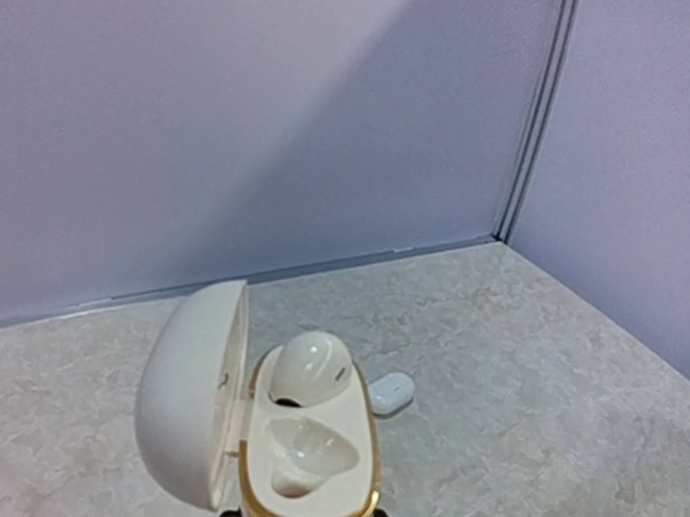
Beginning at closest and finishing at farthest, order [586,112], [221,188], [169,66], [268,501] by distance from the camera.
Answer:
1. [268,501]
2. [169,66]
3. [221,188]
4. [586,112]

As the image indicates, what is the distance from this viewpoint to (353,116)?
2.311 ft

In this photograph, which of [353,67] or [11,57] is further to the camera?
[353,67]

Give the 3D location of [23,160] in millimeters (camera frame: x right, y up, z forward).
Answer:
(-351, 111, 472)

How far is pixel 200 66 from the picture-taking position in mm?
543

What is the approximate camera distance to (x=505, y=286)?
2.743 feet

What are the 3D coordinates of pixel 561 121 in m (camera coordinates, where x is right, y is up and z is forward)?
(0.425, 0.267, 0.911)

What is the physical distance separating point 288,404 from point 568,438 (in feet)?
1.84

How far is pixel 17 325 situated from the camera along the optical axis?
51.8 centimetres

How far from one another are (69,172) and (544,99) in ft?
2.75

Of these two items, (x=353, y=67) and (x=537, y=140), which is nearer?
(x=353, y=67)

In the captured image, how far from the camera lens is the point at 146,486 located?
0.39 meters

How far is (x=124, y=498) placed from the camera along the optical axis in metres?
0.37

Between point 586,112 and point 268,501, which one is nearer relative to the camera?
point 268,501

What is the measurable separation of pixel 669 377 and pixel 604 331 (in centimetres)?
13.9

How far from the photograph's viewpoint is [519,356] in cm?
66.7

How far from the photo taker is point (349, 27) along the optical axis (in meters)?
0.63

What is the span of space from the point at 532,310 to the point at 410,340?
10.02 inches

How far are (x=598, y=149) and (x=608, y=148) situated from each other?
0.02 metres

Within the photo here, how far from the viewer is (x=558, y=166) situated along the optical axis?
93.4 centimetres

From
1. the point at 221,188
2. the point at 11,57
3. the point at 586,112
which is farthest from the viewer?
the point at 586,112

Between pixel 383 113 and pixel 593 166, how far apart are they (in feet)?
1.42

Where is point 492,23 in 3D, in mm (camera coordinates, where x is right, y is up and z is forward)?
(250, 390, 762)
